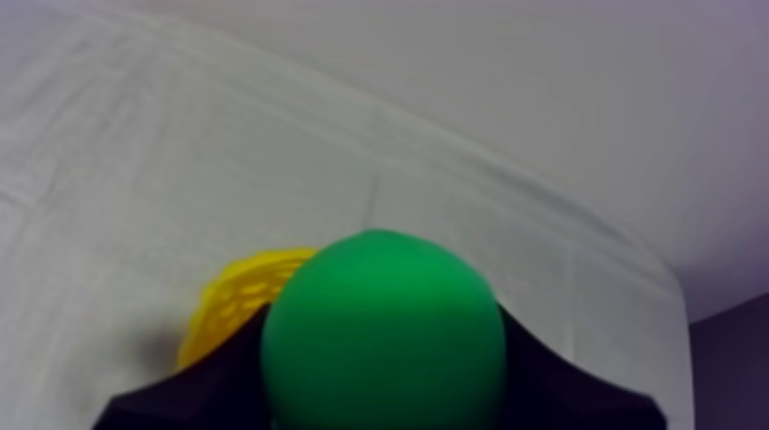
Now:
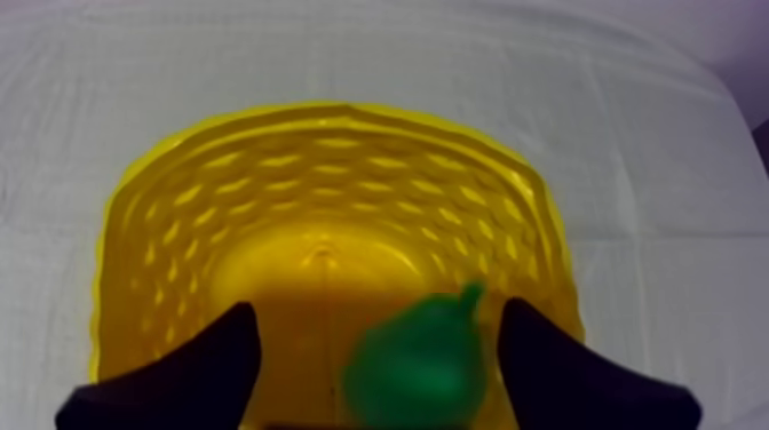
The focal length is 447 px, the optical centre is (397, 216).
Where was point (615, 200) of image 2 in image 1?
hidden
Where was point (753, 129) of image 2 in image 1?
[691, 323]
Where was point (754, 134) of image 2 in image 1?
[691, 327]
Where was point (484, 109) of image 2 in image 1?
[476, 266]
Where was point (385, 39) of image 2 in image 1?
[417, 179]
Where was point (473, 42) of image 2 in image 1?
[485, 204]
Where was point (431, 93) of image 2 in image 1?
[440, 240]
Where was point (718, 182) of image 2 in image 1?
[643, 369]
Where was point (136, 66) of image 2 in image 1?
[204, 117]
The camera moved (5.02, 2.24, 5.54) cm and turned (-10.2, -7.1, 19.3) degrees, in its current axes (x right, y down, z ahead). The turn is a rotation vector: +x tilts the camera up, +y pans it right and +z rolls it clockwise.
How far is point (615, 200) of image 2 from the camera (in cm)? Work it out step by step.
Match in image 1: hidden, so can't triangulate
Estimated depth ≈ 30.7 cm
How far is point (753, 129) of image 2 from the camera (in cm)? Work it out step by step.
Match in image 1: (691, 323)
Lens distortion: too large to triangulate
Estimated depth ≈ 51.9 cm
